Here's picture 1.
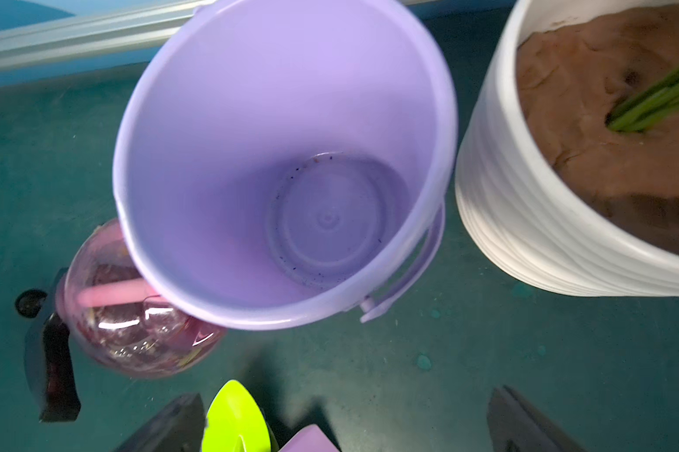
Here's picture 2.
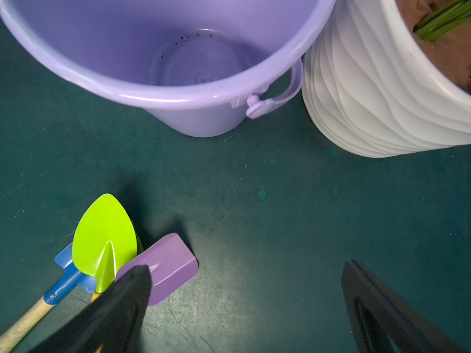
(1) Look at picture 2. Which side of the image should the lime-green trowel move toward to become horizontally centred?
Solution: right
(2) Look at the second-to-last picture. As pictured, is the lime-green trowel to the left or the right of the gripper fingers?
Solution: left
